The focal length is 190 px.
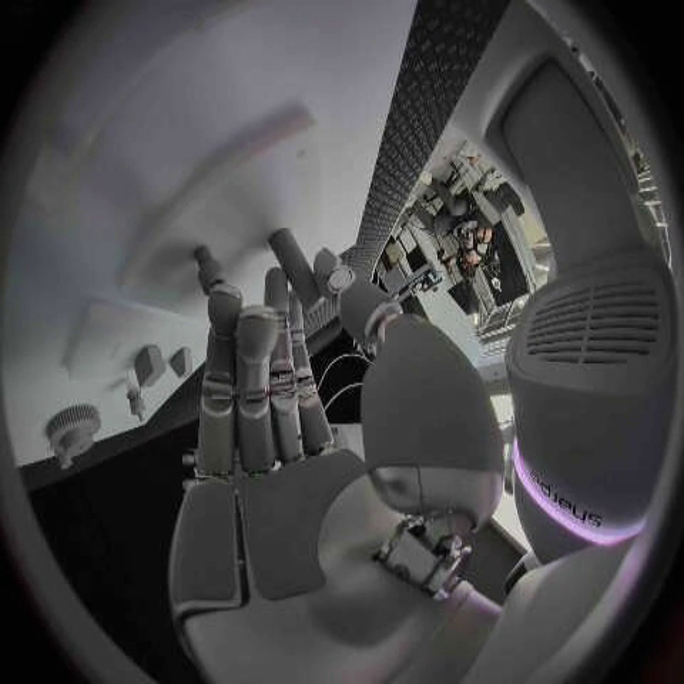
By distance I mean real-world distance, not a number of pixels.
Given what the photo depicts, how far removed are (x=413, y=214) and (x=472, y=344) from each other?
8.188ft

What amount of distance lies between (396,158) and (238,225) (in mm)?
131

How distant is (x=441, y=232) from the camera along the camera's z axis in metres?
2.047

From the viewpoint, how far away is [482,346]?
3233 mm

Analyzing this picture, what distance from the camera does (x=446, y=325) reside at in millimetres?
3238

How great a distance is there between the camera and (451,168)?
175.3 cm

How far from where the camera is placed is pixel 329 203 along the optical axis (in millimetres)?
129

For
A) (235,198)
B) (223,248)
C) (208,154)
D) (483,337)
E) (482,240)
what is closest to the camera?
(208,154)

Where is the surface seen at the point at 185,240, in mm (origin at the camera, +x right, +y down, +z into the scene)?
(-74, -39, 72)

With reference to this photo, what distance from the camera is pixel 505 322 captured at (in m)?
2.628

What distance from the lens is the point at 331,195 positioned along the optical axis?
12.2 cm

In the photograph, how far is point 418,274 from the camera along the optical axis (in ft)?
3.934

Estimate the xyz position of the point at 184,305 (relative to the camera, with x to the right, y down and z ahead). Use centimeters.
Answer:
(-10.5, -1.9, 10.7)

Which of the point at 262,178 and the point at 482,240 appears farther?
the point at 482,240

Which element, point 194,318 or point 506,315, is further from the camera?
point 506,315

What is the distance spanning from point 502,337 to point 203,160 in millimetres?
4075
